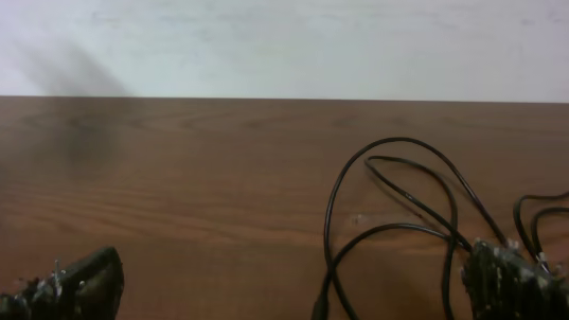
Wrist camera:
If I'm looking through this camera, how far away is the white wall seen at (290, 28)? 0.55 m
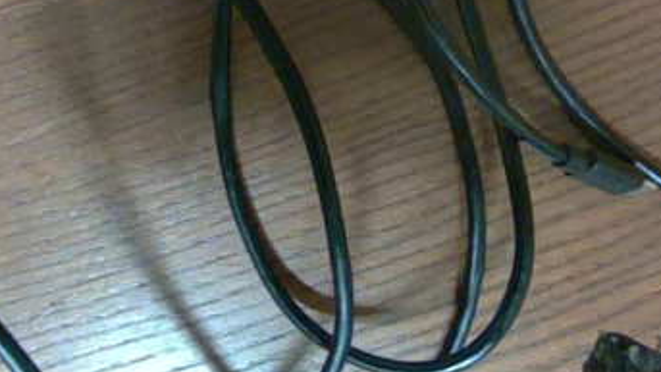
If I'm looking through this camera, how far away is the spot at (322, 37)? 0.17 m
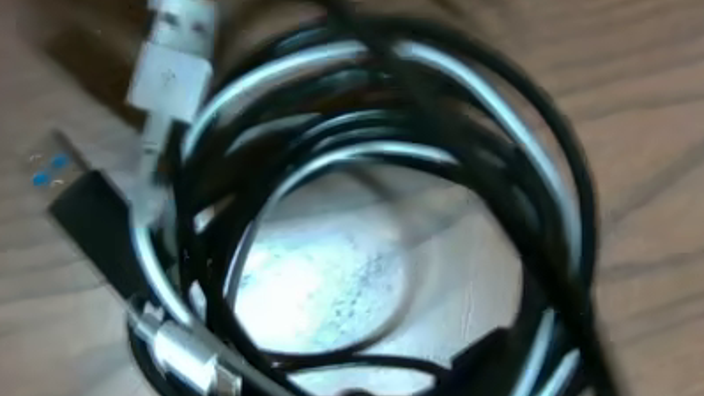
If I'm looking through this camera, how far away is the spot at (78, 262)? 0.18 m
